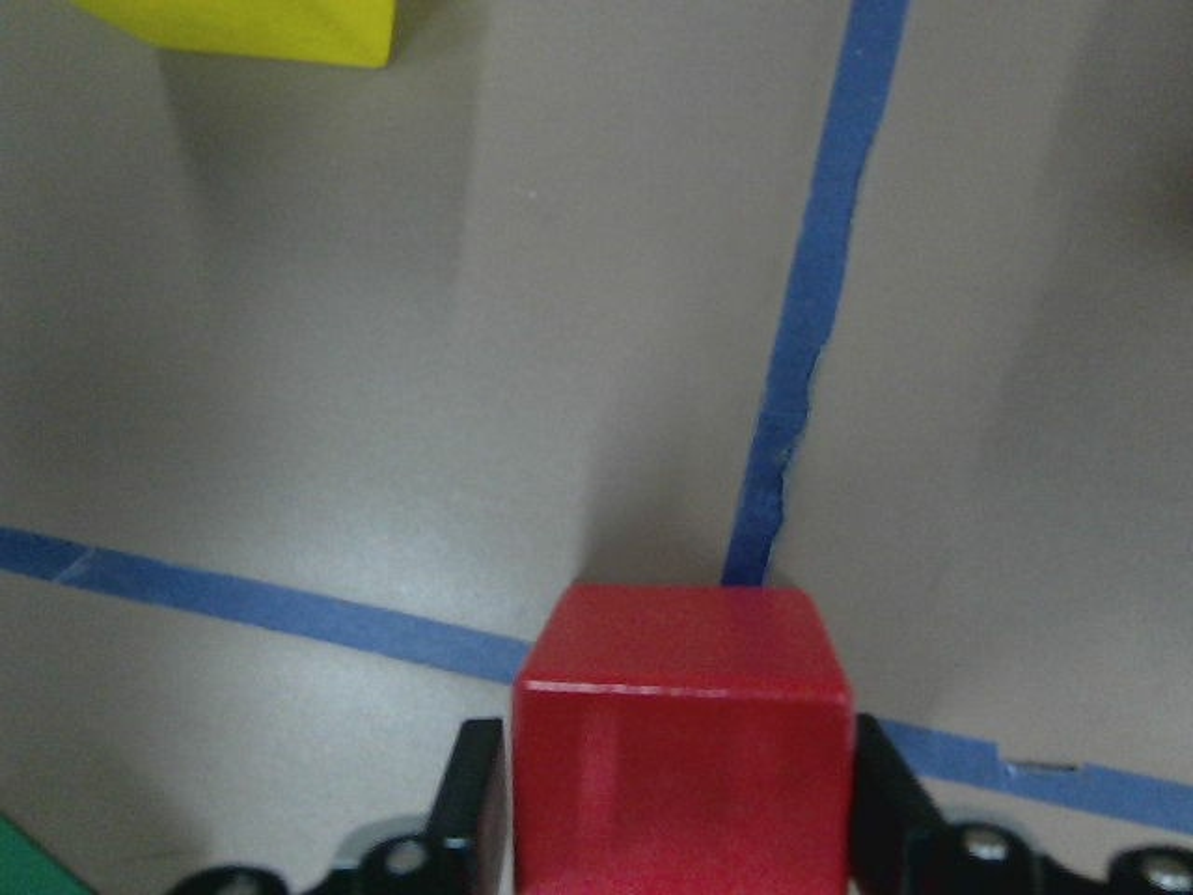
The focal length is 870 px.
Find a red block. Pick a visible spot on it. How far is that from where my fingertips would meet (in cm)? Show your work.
Where the fingertips would meet: pixel (664, 759), depth ≈ 16.0 cm
Red block: pixel (685, 713), depth ≈ 12.3 cm
Ahead = object depth - fingertip depth = 12.3 - 16.0 = -3.7 cm
Right of the fingertips ≈ 0.0 cm
Down from the fingertips ≈ -2.0 cm
Total distance = √(ahead² + right² + down²) = √((-3.7)² + 0.0² + (-2.0)²) = 4.2 cm
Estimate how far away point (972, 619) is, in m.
0.166
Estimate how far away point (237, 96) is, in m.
0.167
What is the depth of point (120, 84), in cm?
16.9
